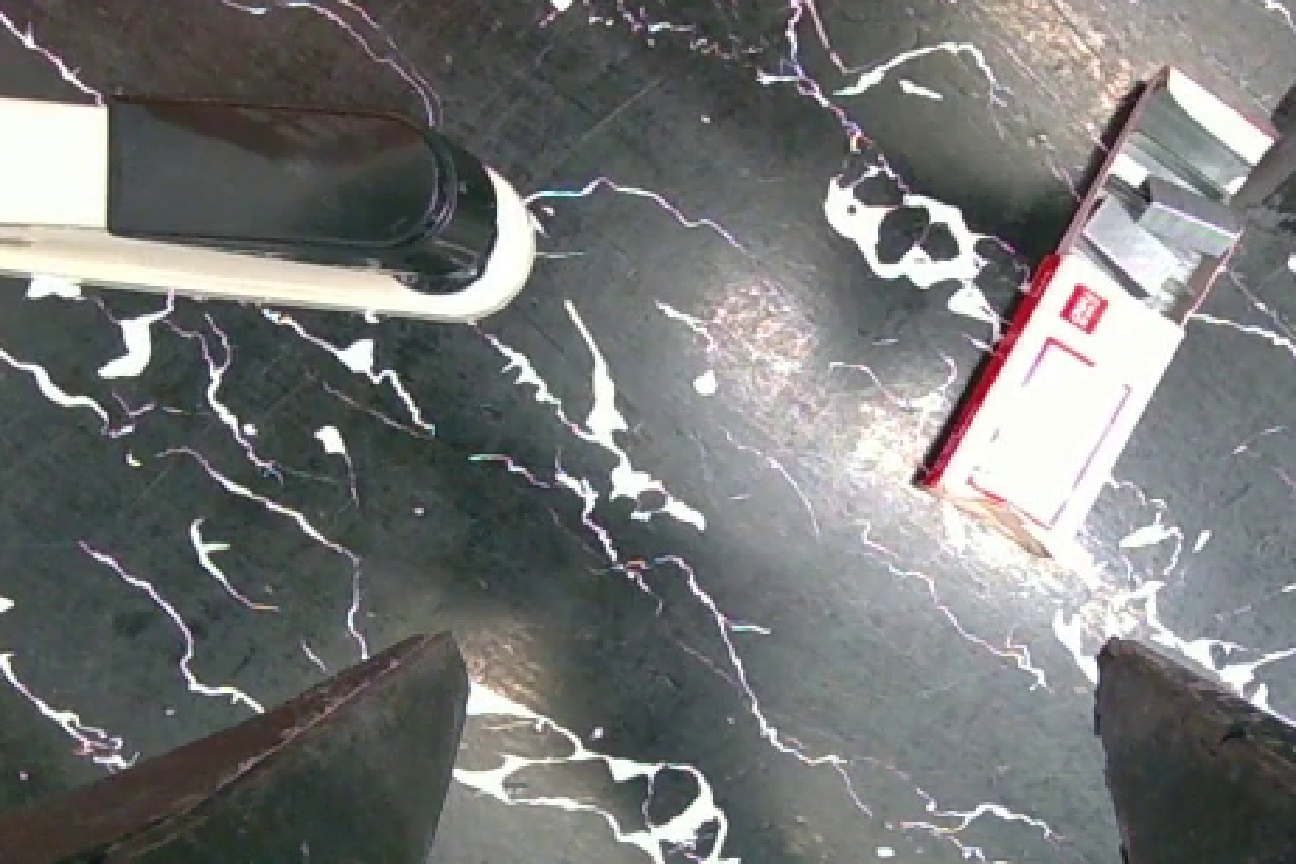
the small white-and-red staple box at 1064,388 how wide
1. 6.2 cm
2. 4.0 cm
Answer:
2. 4.0 cm
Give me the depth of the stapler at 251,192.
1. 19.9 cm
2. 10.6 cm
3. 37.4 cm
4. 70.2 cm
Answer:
1. 19.9 cm
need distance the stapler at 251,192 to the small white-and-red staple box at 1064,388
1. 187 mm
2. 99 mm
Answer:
1. 187 mm
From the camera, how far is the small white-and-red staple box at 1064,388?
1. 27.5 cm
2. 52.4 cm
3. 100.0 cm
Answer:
1. 27.5 cm
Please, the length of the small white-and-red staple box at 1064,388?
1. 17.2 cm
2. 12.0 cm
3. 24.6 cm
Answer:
2. 12.0 cm
